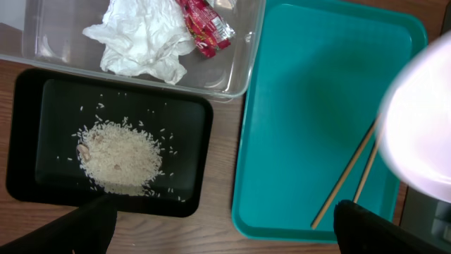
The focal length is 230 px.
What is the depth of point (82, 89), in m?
0.351
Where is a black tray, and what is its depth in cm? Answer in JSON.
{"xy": [47, 180], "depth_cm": 36.0}
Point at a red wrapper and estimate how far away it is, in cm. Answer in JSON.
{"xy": [212, 32], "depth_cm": 34.0}
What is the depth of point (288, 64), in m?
0.386
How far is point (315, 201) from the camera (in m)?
0.415
